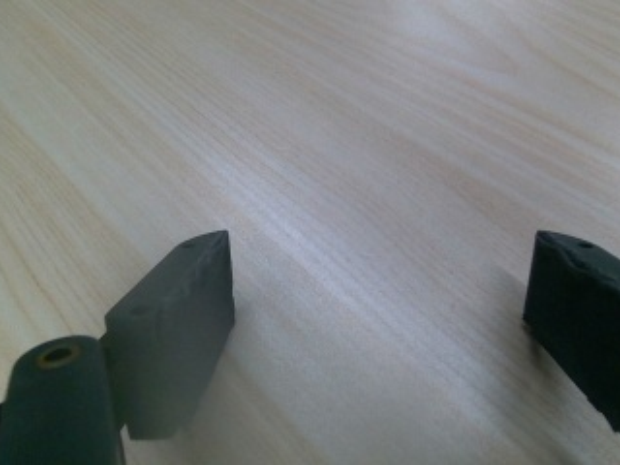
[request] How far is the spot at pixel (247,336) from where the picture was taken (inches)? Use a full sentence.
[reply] Seen from the camera, the spot at pixel (247,336) lies at a depth of 4.2 inches.
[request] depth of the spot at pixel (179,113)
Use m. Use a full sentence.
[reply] The camera is separated from the spot at pixel (179,113) by 0.144 meters.
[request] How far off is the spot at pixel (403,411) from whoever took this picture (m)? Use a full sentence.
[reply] In camera coordinates, the spot at pixel (403,411) has a depth of 0.094 meters.
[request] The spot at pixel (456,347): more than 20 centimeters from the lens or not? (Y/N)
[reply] N
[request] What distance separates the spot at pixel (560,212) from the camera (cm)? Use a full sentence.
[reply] The camera sees the spot at pixel (560,212) at a depth of 11.5 centimeters.
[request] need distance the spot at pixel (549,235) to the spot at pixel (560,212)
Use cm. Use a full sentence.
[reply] The spot at pixel (549,235) and the spot at pixel (560,212) are 4.6 centimeters apart.
